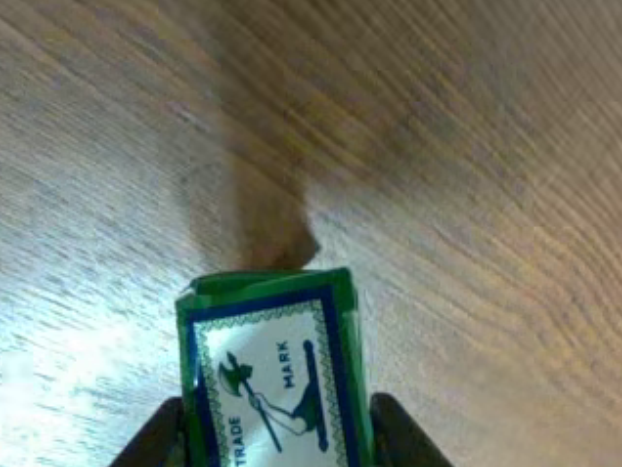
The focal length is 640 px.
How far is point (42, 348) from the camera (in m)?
0.17
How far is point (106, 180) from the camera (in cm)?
14.8
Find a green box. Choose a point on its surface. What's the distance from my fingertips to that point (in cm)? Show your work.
Where the fingertips would meet: pixel (278, 428), depth ≈ 9.5 cm
Green box: pixel (268, 383), depth ≈ 8.7 cm
Forward = object depth − fingertip depth = 8.7 − 9.5 = -0.8 cm
Right of the fingertips ≈ -0.1 cm
Down from the fingertips ≈ -0.9 cm
Straight-line distance = √(forward² + right² + down²) = √((-0.8)² + (-0.1)² + (-0.9)²) = 1.2 cm
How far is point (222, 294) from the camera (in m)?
0.09
